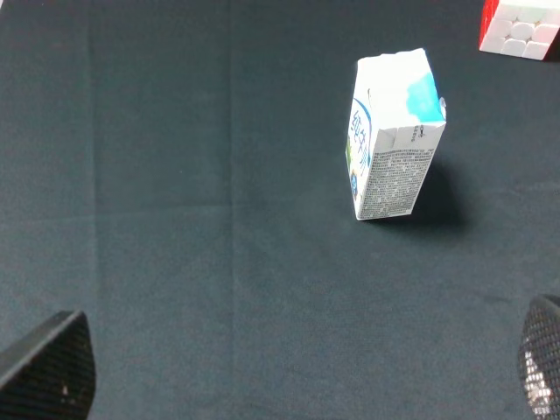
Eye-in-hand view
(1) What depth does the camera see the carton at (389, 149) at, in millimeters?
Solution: It's roughly 331 mm from the lens.
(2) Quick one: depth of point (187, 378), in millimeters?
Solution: The depth is 349 mm.
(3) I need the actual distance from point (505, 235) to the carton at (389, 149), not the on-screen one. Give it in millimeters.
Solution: It's about 127 mm.
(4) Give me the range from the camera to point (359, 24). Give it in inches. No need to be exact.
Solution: Maybe 20 in.
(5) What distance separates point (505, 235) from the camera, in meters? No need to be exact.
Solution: Depth: 0.39 m.
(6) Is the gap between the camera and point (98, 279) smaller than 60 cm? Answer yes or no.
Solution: Yes
